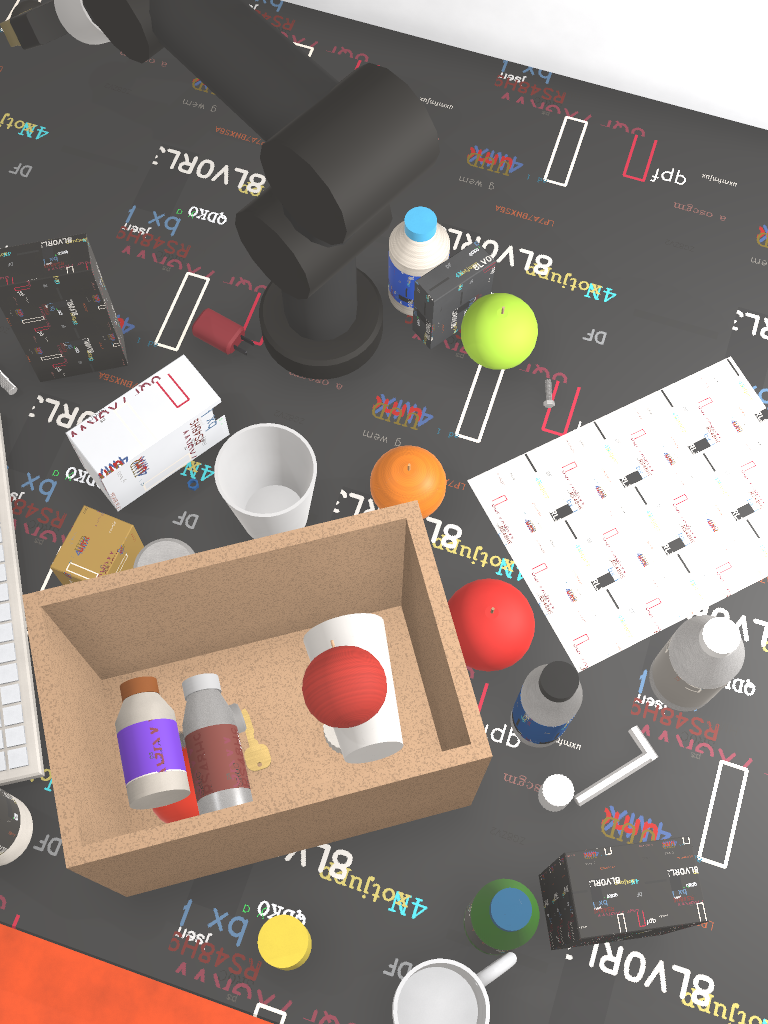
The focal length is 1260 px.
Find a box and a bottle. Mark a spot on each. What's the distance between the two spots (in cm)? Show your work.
Box: at (150, 432), depth ≈ 112.6 cm
Bottle: at (697, 662), depth ≈ 101.5 cm
Difference in the image plane ≈ 50.2 cm
Depth difference = 112.6 − 101.5 = 11.1 cm
Total distance = √(difference in the image plane² + depth difference²) = √(50.2² + 11.1²) = 51.4 cm
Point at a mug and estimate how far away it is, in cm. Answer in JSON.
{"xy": [446, 992], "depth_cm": 102.1}
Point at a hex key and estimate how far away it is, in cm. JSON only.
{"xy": [621, 771], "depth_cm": 108.4}
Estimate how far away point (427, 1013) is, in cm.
101.5
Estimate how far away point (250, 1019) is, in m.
1.63
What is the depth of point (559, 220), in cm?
130.5
